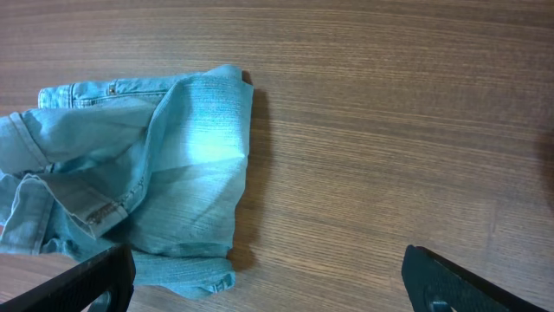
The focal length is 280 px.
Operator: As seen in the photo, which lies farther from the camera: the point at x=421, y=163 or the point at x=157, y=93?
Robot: point at x=157, y=93
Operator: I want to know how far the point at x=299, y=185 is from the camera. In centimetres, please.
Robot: 29.6
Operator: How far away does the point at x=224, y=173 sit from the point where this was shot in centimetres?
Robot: 27.0
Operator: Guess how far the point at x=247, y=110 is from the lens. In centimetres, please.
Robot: 28.0
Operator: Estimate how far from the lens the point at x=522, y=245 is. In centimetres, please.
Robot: 24.4
